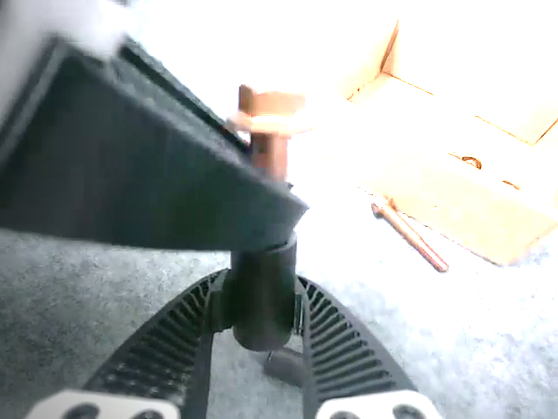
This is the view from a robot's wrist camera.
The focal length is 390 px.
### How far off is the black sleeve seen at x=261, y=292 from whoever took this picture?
roughly 11.5 cm

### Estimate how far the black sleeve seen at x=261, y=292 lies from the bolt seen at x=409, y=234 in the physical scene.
roughly 21.7 cm

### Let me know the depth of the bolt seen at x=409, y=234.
roughly 30.7 cm

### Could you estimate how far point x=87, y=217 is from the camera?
roughly 5.0 cm

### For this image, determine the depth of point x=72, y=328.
roughly 22.9 cm

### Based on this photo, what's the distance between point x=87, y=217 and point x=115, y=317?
roughly 21.3 cm

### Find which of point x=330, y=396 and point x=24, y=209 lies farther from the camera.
point x=330, y=396

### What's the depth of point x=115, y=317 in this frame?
roughly 23.7 cm

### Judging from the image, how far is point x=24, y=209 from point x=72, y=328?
roughly 21.7 cm

